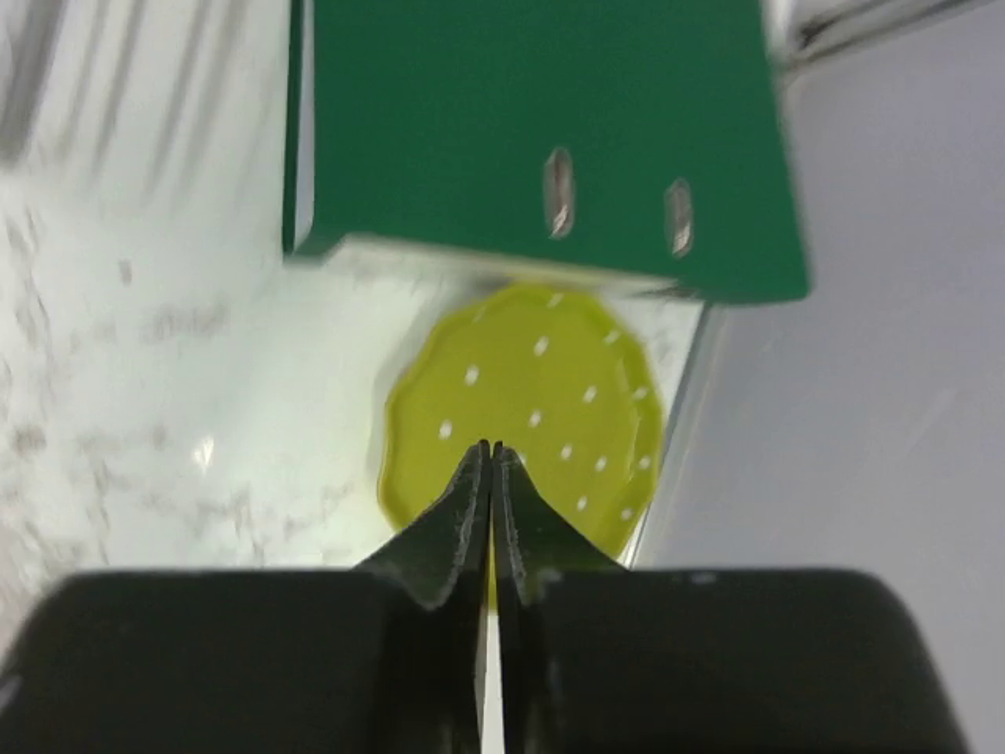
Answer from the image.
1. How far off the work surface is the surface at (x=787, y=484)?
~5.8 centimeters
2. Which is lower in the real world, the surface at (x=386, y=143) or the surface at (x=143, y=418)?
the surface at (x=143, y=418)
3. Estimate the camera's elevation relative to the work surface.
~32.6 centimeters
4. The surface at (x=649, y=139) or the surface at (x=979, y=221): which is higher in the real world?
the surface at (x=979, y=221)
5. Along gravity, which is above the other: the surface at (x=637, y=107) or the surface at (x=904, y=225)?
the surface at (x=904, y=225)
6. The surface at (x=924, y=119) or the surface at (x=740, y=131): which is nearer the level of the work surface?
the surface at (x=740, y=131)
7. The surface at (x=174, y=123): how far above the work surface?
~0.0 centimeters
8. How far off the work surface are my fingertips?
~19.7 centimeters
